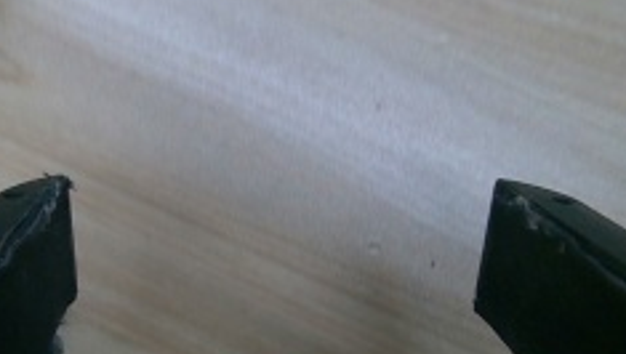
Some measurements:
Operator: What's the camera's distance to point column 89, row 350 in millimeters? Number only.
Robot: 112
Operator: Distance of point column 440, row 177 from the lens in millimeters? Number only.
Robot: 133
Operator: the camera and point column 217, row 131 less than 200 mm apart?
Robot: yes
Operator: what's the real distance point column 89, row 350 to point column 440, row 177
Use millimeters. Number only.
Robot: 84
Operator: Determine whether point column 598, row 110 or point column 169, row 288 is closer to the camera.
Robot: point column 169, row 288
